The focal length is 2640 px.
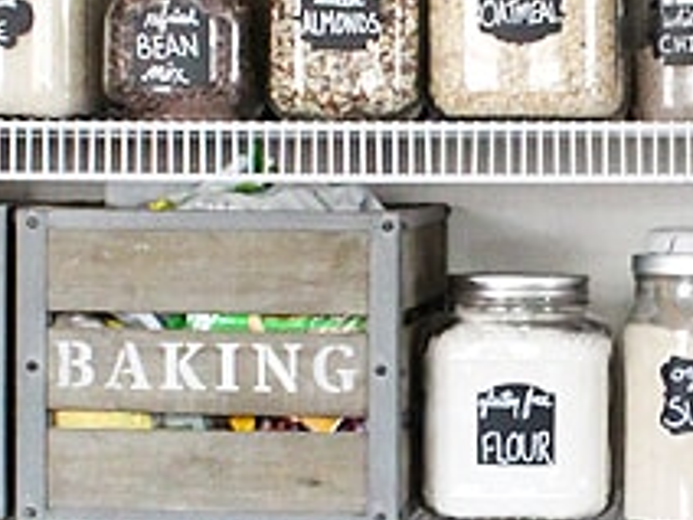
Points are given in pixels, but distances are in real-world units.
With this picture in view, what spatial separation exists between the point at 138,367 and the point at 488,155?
0.34m

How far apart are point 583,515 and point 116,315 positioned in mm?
424

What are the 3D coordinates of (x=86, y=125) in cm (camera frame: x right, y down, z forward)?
(-21, -11, 219)

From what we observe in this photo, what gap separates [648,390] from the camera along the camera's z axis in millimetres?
2176

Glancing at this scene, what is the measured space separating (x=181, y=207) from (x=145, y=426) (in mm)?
185

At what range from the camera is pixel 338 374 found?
7.13 feet

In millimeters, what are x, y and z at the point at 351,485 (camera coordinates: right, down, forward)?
(4, 186, 2175)

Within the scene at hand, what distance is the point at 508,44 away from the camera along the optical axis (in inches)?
84.1

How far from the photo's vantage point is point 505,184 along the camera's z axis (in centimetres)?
236

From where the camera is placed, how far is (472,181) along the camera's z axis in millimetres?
2174

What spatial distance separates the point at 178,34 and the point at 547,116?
0.31 metres

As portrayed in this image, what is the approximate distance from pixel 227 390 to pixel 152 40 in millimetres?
293

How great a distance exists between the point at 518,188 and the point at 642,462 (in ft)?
1.16

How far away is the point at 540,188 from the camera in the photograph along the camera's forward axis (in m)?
2.42

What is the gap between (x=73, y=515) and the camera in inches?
87.4

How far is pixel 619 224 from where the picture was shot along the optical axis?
2.41 meters

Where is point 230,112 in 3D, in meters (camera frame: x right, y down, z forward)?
(-0.10, -0.12, 2.20)

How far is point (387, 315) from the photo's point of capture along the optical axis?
2.16m
